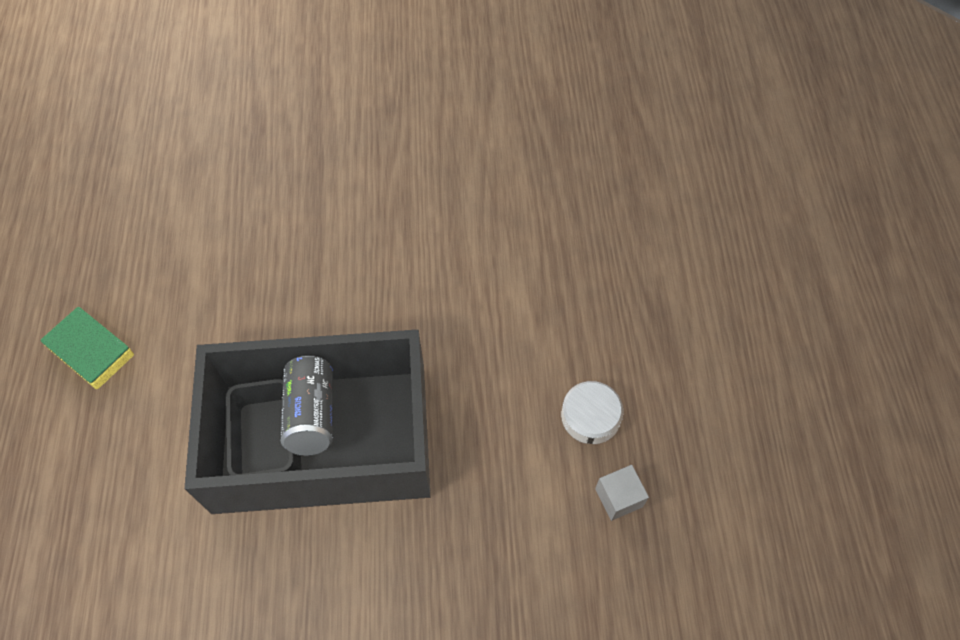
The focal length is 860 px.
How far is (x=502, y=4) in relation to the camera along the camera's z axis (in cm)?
162.1

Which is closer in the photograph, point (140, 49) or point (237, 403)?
point (237, 403)

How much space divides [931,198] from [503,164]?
707mm

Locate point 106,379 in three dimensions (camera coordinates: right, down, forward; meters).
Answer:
(-0.549, 0.087, 1.259)

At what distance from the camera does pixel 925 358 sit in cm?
127.5

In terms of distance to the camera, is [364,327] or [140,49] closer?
[364,327]

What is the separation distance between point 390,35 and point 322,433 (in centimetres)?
83.2

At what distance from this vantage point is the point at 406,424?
48.29 inches

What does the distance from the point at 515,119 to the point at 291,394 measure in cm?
65.6

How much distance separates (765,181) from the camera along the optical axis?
1427 mm

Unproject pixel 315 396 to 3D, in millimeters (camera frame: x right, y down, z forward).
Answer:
(-215, 100, 1119)

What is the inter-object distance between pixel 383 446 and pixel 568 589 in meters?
0.32

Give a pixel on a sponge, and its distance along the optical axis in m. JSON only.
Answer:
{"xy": [87, 347], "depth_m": 1.258}

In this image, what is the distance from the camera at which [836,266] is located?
4.429 ft

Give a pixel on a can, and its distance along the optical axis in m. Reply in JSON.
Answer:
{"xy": [307, 406], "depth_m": 1.105}

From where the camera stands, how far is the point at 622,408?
3.954 feet

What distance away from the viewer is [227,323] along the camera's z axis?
4.288 ft

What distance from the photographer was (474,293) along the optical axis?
1330 millimetres

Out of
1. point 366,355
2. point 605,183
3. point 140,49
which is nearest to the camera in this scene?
point 366,355
